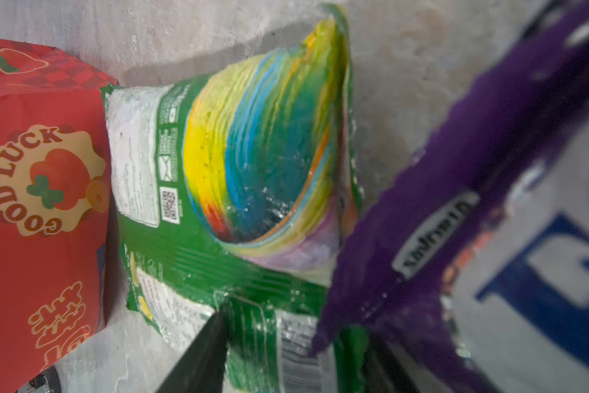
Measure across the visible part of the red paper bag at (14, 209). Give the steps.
Actual span ≈ 21.7 cm
Edge pixels: (14, 42), (14, 391)
Span in the image = 391 − 42 = 349 px
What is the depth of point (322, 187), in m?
0.065
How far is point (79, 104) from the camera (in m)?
0.165
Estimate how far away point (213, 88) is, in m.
0.087
